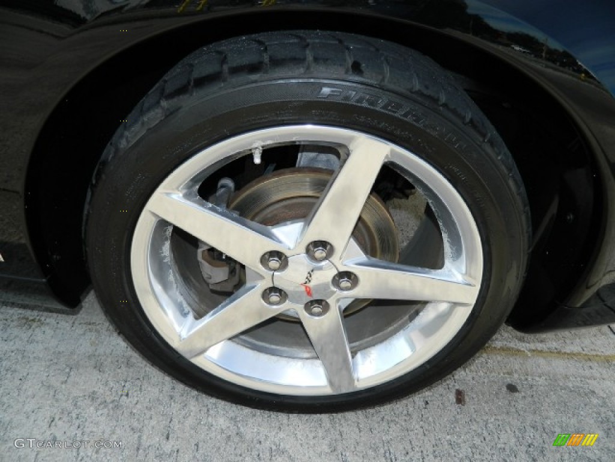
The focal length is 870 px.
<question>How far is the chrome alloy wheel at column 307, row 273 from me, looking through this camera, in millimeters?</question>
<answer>1263 mm</answer>
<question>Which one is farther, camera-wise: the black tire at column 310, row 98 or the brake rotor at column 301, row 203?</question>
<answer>the brake rotor</answer>
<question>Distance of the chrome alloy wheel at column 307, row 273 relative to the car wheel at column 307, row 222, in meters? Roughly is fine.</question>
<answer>0.08 m</answer>
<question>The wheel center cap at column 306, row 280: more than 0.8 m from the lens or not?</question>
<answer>yes</answer>
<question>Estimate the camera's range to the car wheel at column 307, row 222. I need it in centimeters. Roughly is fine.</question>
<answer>123 cm</answer>
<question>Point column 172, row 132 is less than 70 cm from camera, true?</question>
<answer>no</answer>
